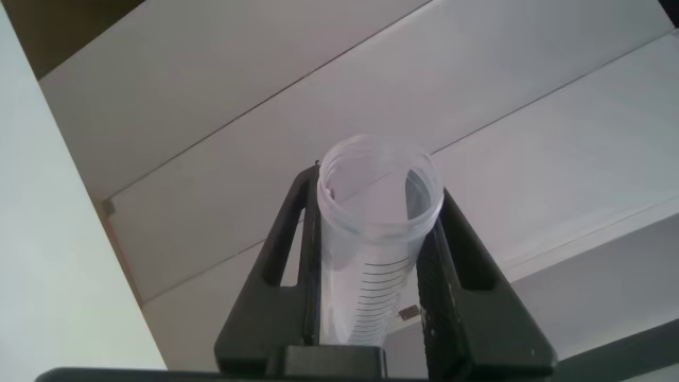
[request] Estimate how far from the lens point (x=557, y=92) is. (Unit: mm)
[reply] 943 mm
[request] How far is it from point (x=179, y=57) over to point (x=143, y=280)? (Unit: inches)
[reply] 29.9 in
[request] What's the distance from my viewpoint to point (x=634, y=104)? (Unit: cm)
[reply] 83.5 cm
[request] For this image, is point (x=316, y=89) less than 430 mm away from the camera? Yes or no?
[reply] No
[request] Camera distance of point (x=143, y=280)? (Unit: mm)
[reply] 1197 mm
